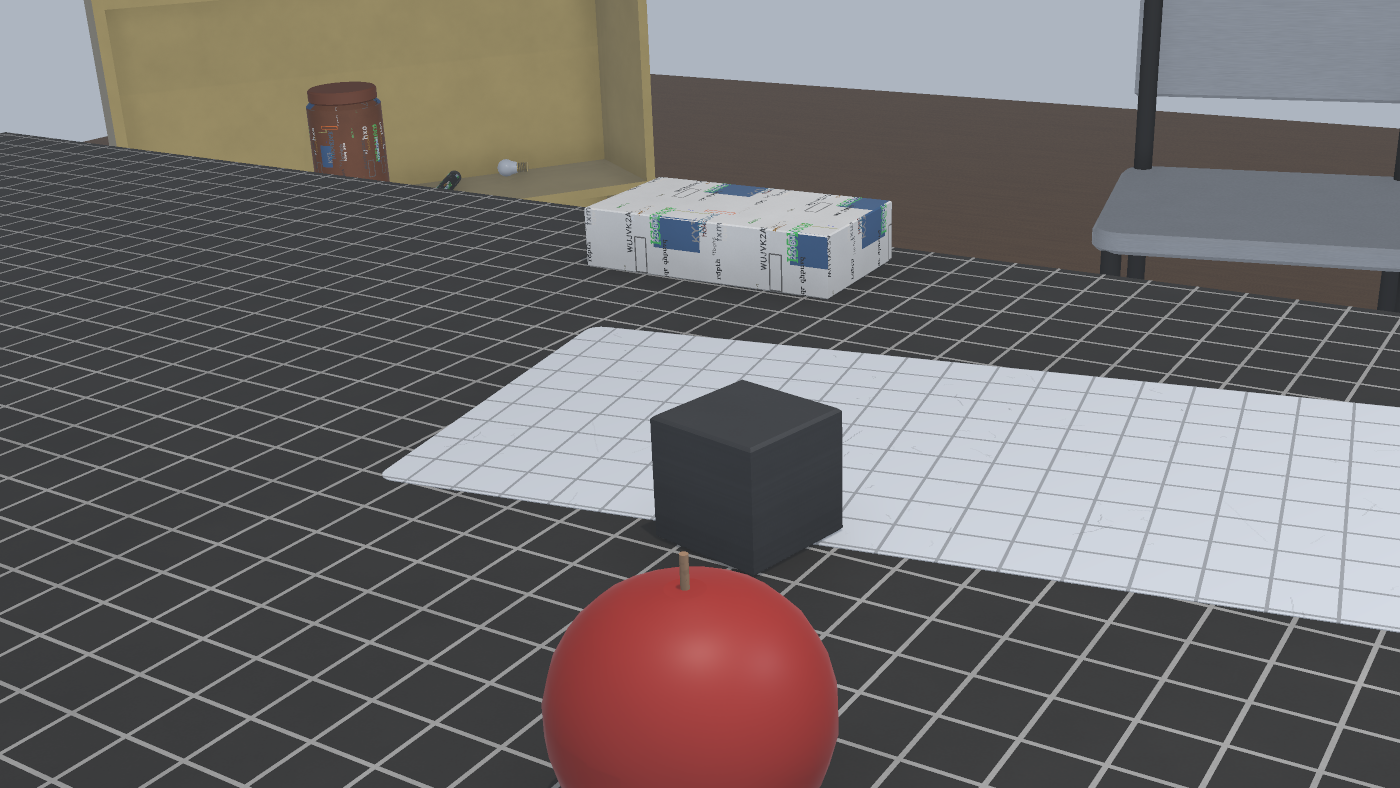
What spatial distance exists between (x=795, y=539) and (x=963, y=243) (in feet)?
10.71

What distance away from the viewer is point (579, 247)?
99.1cm

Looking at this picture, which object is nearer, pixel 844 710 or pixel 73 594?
pixel 844 710

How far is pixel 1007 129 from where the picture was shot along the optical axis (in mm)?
4957

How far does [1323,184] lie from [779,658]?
7.137 ft

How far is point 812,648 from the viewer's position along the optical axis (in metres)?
0.41

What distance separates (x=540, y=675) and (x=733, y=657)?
0.14 meters

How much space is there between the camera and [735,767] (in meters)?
0.38

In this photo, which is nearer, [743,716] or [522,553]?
[743,716]

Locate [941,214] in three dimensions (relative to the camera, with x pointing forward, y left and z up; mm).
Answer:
(4020, -623, 463)

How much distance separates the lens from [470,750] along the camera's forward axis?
47.3cm

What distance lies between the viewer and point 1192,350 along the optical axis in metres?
0.77

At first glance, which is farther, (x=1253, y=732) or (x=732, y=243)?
(x=732, y=243)

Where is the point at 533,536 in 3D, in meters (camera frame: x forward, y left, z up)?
(0.607, 0.065, -0.056)

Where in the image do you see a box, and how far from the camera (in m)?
(741,235), 0.887 m

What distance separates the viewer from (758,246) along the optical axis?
883 millimetres

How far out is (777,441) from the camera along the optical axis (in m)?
0.56

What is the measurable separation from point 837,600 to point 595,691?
0.17 metres
